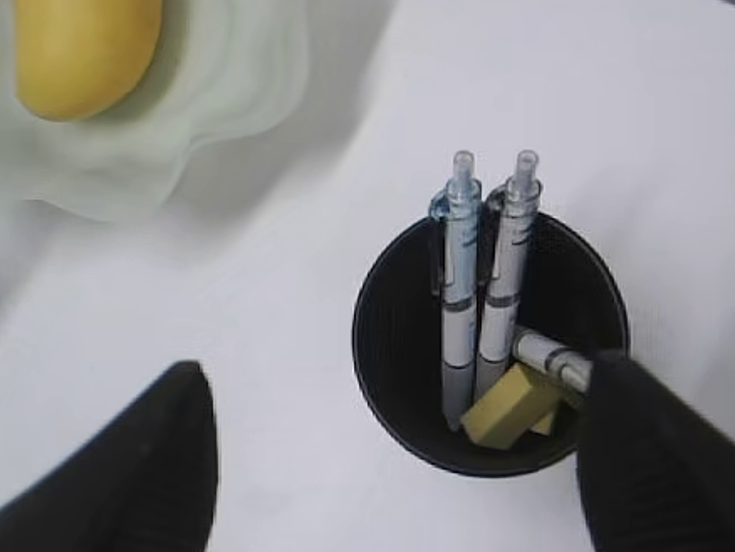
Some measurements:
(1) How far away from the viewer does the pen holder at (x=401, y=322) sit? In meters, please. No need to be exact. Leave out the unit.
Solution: 0.28
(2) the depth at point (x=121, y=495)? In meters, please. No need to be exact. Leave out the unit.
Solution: 0.09
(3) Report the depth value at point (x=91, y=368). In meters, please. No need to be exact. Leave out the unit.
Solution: 0.36
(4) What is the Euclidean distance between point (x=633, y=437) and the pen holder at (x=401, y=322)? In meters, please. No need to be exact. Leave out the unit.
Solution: 0.18
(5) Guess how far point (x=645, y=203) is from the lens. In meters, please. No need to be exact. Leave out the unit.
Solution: 0.32
